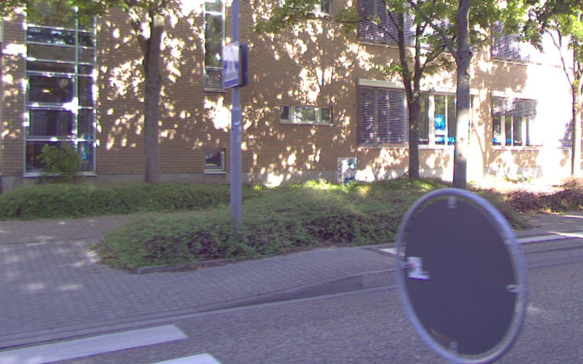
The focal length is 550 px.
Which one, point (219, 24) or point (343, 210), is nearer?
point (343, 210)

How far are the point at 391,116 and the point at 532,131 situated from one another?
8216mm

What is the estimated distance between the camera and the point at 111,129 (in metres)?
16.7

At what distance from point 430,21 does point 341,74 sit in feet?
34.7

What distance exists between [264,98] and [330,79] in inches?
115

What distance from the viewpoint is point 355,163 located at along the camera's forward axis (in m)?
21.5

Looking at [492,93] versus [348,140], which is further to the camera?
[492,93]

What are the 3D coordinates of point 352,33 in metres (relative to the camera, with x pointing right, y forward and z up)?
(2.40, 21.11, 5.61)

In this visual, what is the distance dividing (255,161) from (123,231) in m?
11.4

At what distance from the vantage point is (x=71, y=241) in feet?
29.0

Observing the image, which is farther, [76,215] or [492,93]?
[492,93]

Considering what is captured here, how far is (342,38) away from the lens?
20.9 m

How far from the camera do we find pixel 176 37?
17470 mm

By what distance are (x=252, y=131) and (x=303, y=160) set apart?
228 cm

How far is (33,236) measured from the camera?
9.22 meters

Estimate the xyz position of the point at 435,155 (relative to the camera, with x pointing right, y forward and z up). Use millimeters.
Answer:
(6287, 23420, 1137)

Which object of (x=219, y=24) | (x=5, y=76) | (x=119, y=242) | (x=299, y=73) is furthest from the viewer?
(x=299, y=73)

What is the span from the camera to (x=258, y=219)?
27.3 feet

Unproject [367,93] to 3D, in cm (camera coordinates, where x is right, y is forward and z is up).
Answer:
(303, 2138, 337)

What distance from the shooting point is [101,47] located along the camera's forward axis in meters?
16.5

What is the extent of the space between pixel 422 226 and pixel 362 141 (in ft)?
41.6

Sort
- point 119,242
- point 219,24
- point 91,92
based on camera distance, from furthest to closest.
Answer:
point 219,24 > point 91,92 > point 119,242

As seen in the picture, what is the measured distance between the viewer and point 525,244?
824cm
